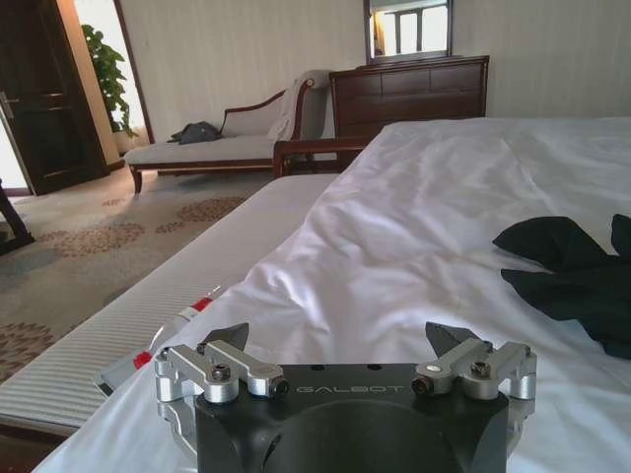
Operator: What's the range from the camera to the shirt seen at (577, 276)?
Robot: 327 millimetres
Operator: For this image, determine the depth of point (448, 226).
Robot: 573 millimetres
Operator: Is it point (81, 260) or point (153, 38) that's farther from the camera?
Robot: Point (153, 38)
